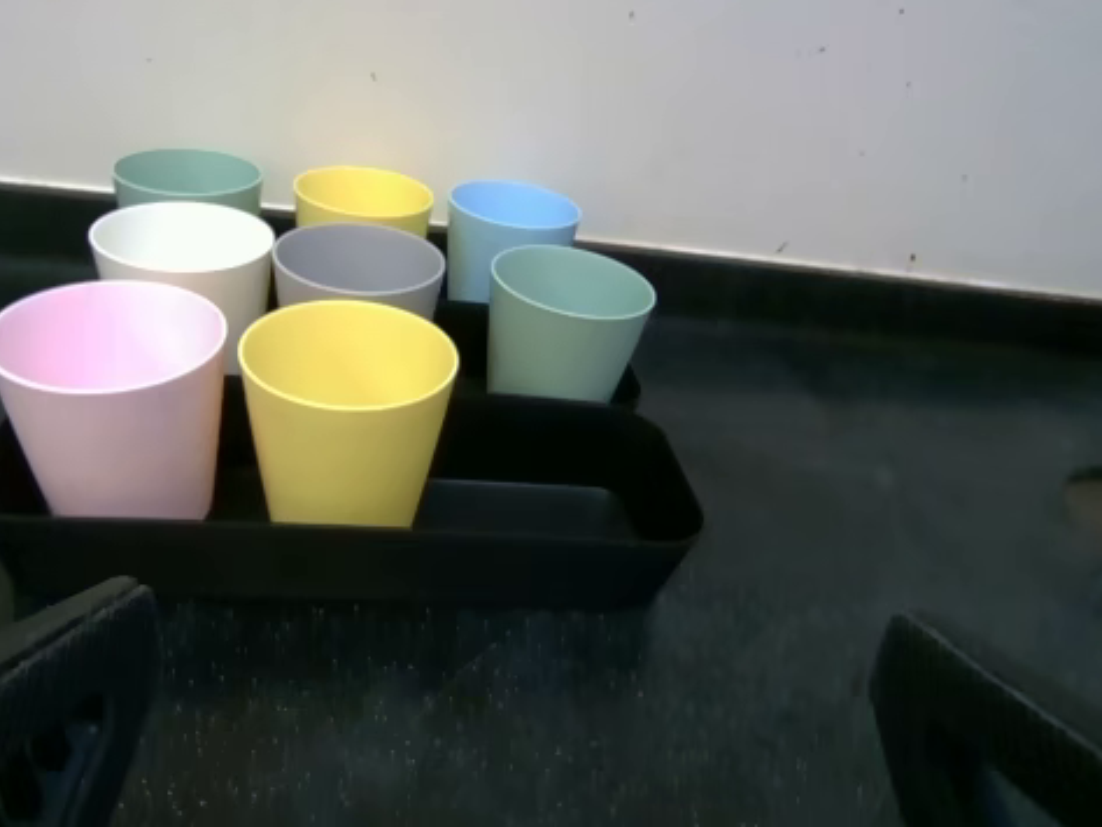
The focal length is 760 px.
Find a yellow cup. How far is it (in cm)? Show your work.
Location: (345, 359)
Edge pixels: (348, 301), (348, 522)
Apparent size = 522 - 301 = 221 px
Real size ~ 8.8 cm
Depth = focal length * real size / apparent size = 760 * 8.8 / 221 = 30.3 cm
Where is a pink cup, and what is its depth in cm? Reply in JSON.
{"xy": [103, 350], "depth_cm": 28.7}
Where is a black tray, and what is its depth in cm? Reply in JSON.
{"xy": [523, 478], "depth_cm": 36.5}
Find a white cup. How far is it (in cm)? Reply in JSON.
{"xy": [192, 245], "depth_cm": 36.7}
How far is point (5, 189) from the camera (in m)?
0.47
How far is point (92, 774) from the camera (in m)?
0.09
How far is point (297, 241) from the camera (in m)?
0.37
